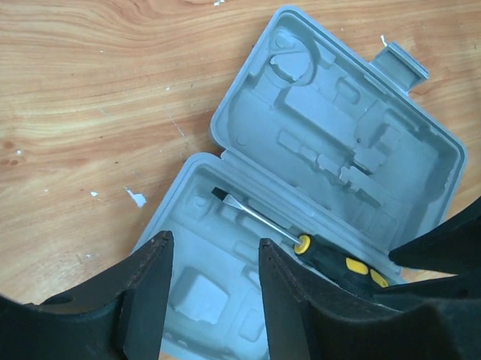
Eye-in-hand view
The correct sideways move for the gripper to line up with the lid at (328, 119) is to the right.
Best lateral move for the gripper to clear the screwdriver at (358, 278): left.
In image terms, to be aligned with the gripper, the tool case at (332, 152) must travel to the left.
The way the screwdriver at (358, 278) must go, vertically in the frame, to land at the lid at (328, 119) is up.
